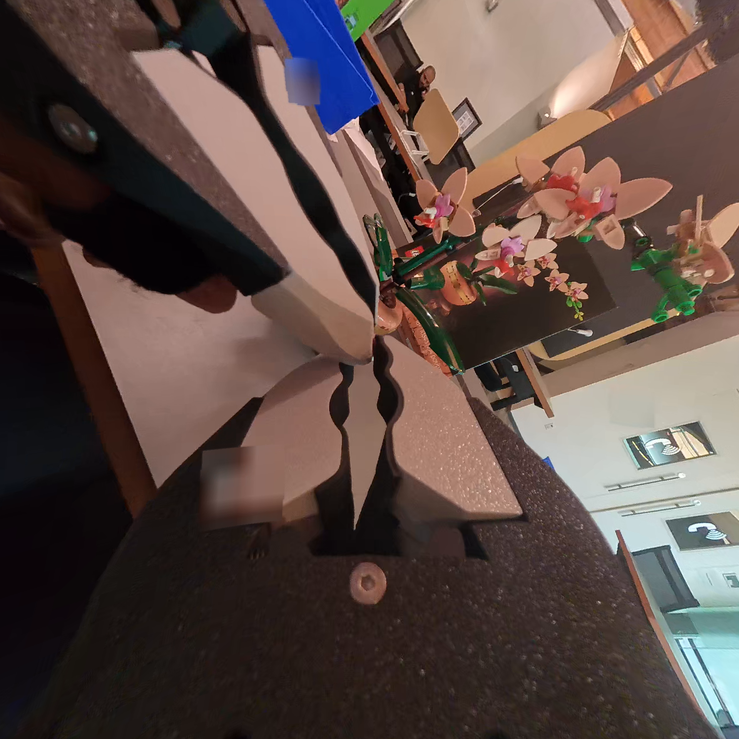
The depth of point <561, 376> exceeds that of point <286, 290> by 4860mm.
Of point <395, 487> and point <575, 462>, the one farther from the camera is point <575, 462>.
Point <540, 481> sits 69mm from the camera.
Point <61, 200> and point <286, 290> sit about 47mm from each other.
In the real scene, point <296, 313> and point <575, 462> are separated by 5304mm, point to point.
